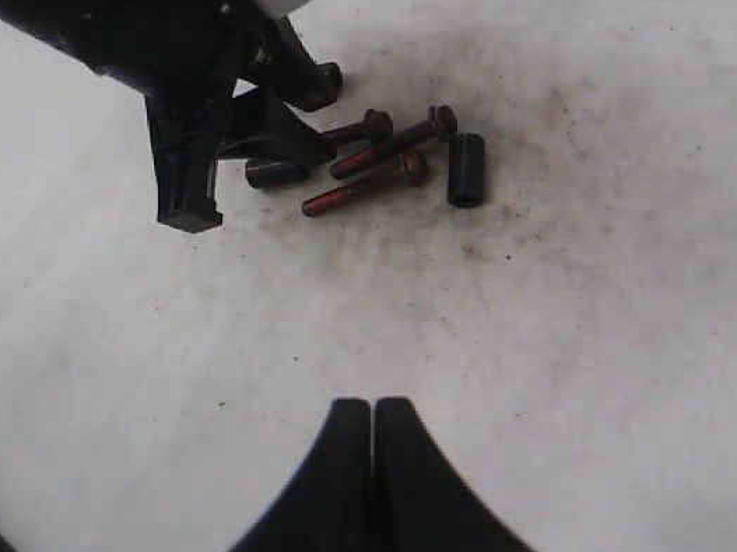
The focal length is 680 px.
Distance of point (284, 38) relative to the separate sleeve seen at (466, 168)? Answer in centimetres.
10.8 cm
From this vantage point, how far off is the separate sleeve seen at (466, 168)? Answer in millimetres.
335 mm
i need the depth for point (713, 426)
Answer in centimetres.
26.7 cm
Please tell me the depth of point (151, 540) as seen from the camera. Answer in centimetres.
35.5 cm
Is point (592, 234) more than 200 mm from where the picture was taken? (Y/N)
Y
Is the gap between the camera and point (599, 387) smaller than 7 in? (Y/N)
N
